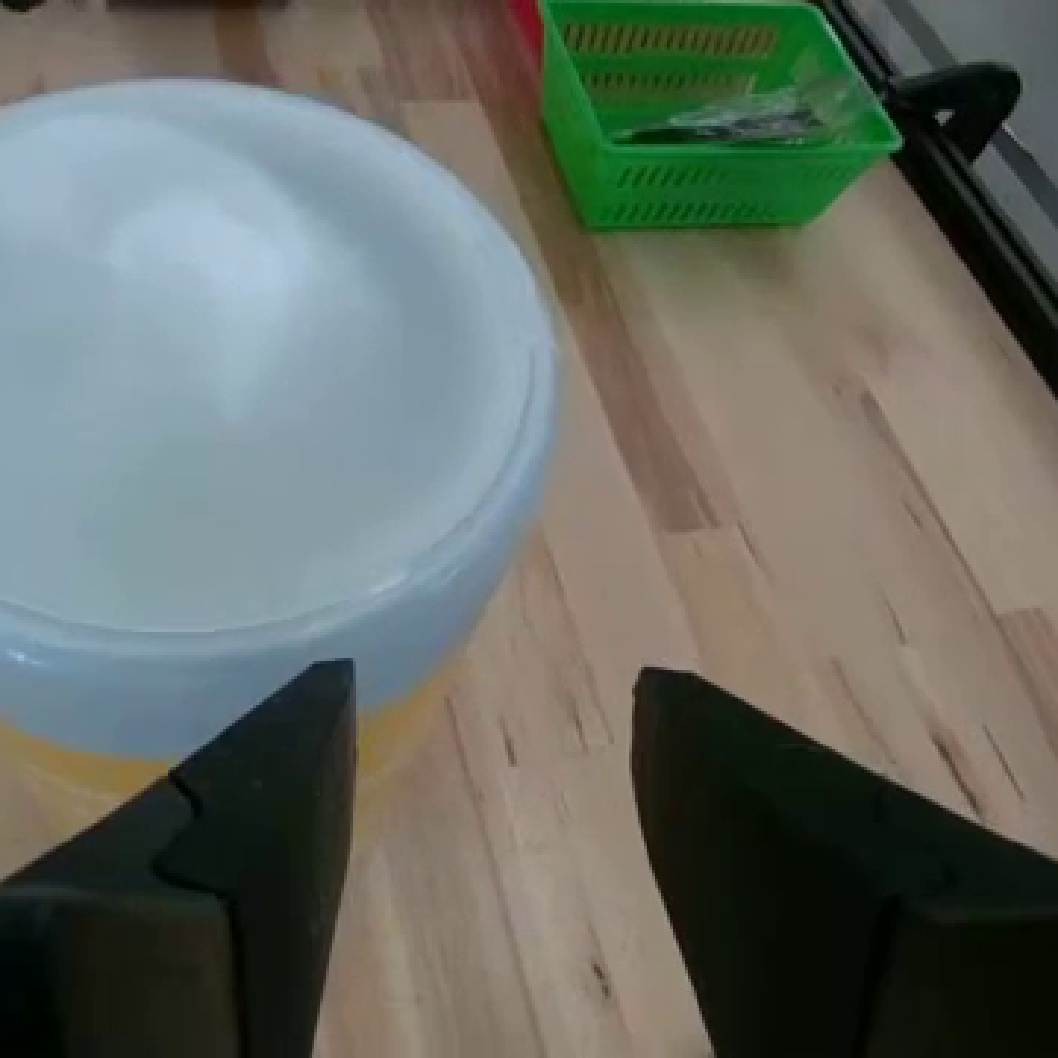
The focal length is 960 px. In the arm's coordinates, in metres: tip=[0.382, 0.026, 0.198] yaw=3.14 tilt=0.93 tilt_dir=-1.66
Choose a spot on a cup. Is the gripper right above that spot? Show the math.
Cup: at (171, 368)
Spot straight below the gripper: (354, 964)
Gap right in the image: about -0.042 m
Gap up in the image: about 0.045 m
Image right, in the arm's axes = (cos(yaw), sin(yaw)) = (cos(3.14), sin(3.14)) = (-1.000, 0.002)
Image up, in the arm's axes = (-sin(yaw), cos(yaw)) = (-0.002, -1.000)
Move = gap right * image right + gap up * image up = -0.042 * (-1.000, 0.002) + 0.045 * (-0.002, -1.000) = (0.042, -0.045) m
Target = tip + move = (0.382, 0.026) + (0.042, -0.045) = (0.424, -0.019) m
Distance to move = sqrt(0.042^2 + (-0.045)^2) = 0.062 m
Lined up (within 0.02 m)? 0.062 >= 0.02, so no
